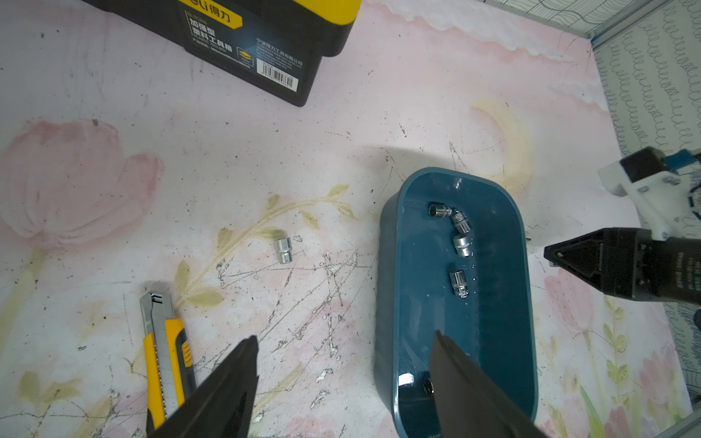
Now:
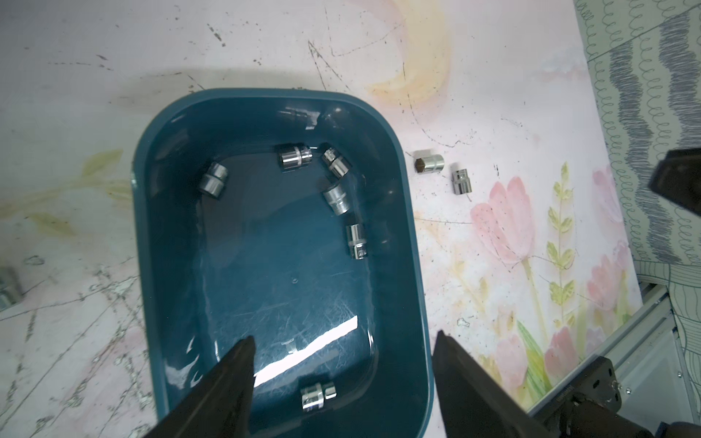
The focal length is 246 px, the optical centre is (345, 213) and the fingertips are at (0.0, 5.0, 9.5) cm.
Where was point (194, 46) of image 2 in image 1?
[391, 134]
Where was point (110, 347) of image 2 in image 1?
[322, 306]
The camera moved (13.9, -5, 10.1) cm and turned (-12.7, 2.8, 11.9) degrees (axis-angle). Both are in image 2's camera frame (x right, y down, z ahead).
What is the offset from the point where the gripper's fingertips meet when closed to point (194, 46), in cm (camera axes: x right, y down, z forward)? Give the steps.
Same point in image 1: (391, 134)
Lens distortion: small
With the camera's turn undone = (391, 134) rotated by (12.7, -2.8, -11.9) degrees = (358, 62)
Parallax in x = 358 − 194 = 164 px
Pixels from centre = 358 − 345 = 13 px
Depth = (focal length × move right − pixels from centre × move ahead) / parallax = (246 × 13.9 − 13 × 10.1) / 164 = (3419.4 − 131.3) / 164 = 3288.1 / 164 = 20.0 cm
Right of the camera ≈ -12.3 cm
Down from the camera ≈ -12.7 cm
Offset = (right, down, depth) − fingertips = (-12.3, -12.7, 20.0) − (0.0, 5.0, 9.5) = (-12.3, -17.7, 10.5) cm
Between the fingers? no
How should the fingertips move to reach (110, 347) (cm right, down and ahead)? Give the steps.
Same point in image 1: (322, 306)
Lens distortion: small
With the camera's turn undone = (322, 306) rotated by (12.7, -2.8, -11.9) degrees = (325, 252)
Parallax in x = 325 − 110 = 215 px
Pixels from centre = 325 − 345 = -20 px
Depth = (focal length × move right − pixels from centre × move ahead) / parallax = (246 × 13.9 − (-20) × 10.1) / 215 = (3419.4 − (-202)) / 215 = 3621.4 / 215 = 16.8 cm
Right of the camera ≈ -16.1 cm
Down from the camera ≈ 8.6 cm
Offset = (right, down, depth) − fingertips = (-16.1, 8.6, 16.8) − (0.0, 5.0, 9.5) = (-16.1, 3.6, 7.3) cm
Between the fingers? no
